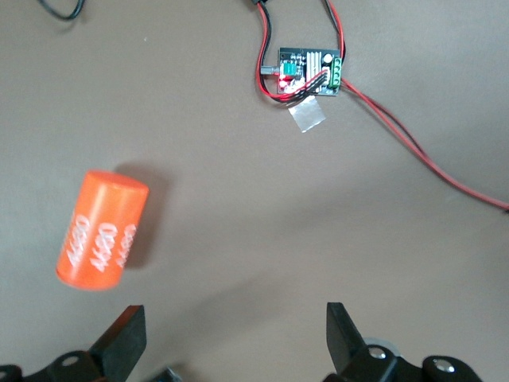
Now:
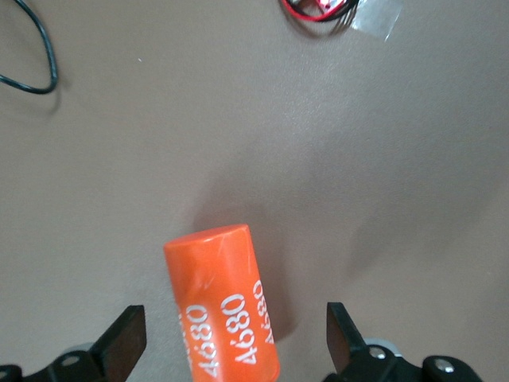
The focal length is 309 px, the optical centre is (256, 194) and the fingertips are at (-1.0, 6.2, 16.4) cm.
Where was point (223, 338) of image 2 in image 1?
[90, 246]
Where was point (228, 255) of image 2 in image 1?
[123, 201]
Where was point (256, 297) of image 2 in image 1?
[126, 235]
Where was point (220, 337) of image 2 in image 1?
[88, 245]
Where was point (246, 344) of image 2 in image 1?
[103, 258]
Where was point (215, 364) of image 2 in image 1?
[77, 258]
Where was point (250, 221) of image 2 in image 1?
[155, 187]
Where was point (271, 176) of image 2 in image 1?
[185, 168]
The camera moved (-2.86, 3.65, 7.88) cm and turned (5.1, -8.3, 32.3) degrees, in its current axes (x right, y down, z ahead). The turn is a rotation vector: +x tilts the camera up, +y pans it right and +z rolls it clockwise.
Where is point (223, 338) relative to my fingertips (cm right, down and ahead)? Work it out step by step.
Match in image 1: (90, 246)
Lens distortion: small
Corrected for the turn = (90, 246) rotated by (-5.1, 8.3, -32.3) degrees = (196, 337)
Shift in x = 196 - 223 = -27 px
Pixels from centre = 196 - 256 = -60 px
Depth = (focal length * move right - pixels from centre * move ahead) / shift = (309 * (-2.86) - (-60) * 7.88) / (-27) = (-883.74 - (-472.8)) / (-27) = -410.94 / (-27) = 15.2 cm
Right of the camera = (x - centre x) * depth / focal length = (223 - 256) * 15.2 / 309 = -1.6 cm
Down from the camera = (y - centre y) * depth / focal length = (338 - 194) * 15.2 / 309 = 7.1 cm
Offset = (right, down, depth) - fingertips = (-1.6, 7.1, 15.2) - (-1.0, 6.2, 16.4) = (-0.6, 0.9, -1.2) cm
Would the fingertips close on that exact spot? yes
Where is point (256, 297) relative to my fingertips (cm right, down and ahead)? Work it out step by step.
Match in image 1: (126, 235)
Lens distortion: small
Corrected for the turn = (126, 235) rotated by (-5.1, 8.3, -32.3) degrees = (219, 310)
Shift in x = 219 - 256 = -37 px
Pixels from centre = 219 - 256 = -37 px
Depth = (focal length * move right - pixels from centre * move ahead) / shift = (309 * (-2.86) - (-37) * 7.88) / (-37) = (-883.74 - (-291.56)) / (-37) = -592.18 / (-37) = 16.0 cm
Right of the camera = (x - centre x) * depth / focal length = (256 - 256) * 16.0 / 309 = 0.0 cm
Down from the camera = (y - centre y) * depth / focal length = (297 - 194) * 16.0 / 309 = 5.3 cm
Offset = (right, down, depth) - fingertips = (0.0, 5.3, 16.0) - (-1.0, 6.2, 16.4) = (1.0, -0.9, -0.4) cm
Would the fingertips close on that exact spot? yes
